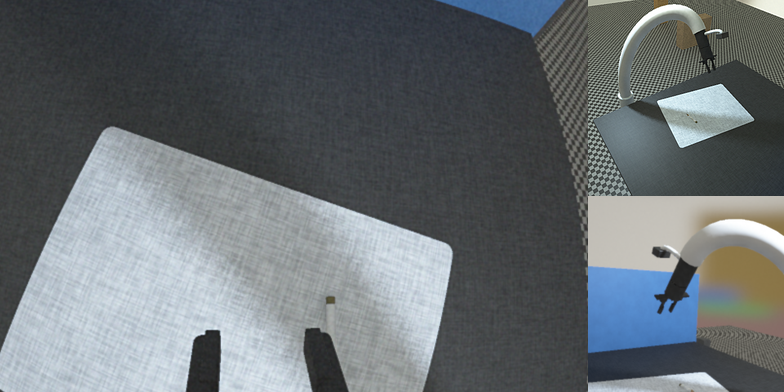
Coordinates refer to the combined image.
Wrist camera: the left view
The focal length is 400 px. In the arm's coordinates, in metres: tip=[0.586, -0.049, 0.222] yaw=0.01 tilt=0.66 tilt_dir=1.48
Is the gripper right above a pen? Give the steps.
Pen: at (331, 318)
Spot straight below the gripper: (229, 335)
Gap right in the picture ≈ 0.113 m
Gap up in the picture ≈ 0.015 m
Picture right, in the arm's axes = (cos(yaw), sin(yaw)) = (cos(0.01), sin(0.01)) = (1.000, 0.010)
Picture up, in the arm's axes = (-sin(yaw), cos(yaw)) = (-0.010, 1.000)
Move = gap right · picture right + gap up · picture up = 0.113 · (1.000, 0.010) + 0.015 · (-0.010, 1.000) = (0.113, 0.016) m
Goal = tip + move = (0.586, -0.049) + (0.113, 0.016) = (0.699, -0.033) m
Length of the move = √(0.113² + 0.016²) = 0.114 m
Lined up (within 0.02 m)? 0.114 ≥ 0.02, so no
